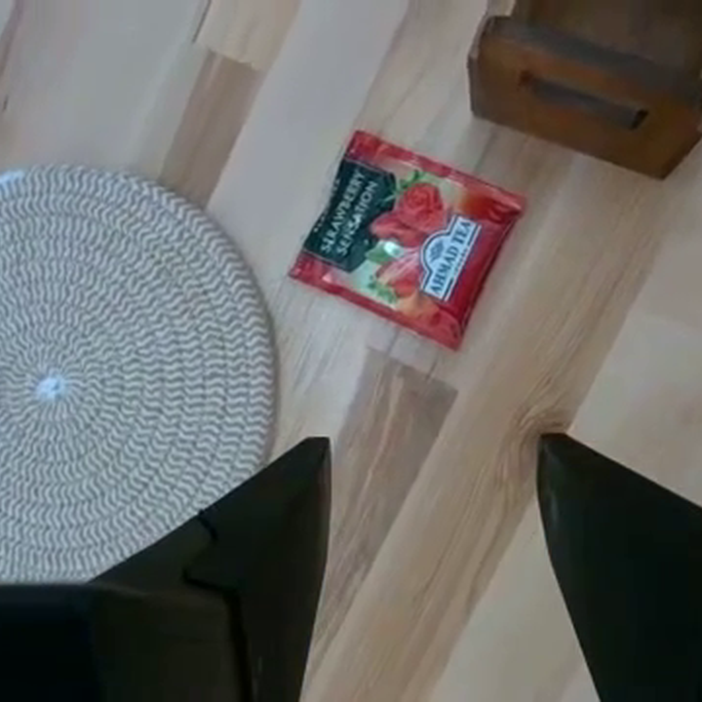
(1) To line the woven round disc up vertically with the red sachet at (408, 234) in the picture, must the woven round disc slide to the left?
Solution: No.
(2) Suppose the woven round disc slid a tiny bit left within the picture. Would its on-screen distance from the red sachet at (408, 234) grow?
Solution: Yes.
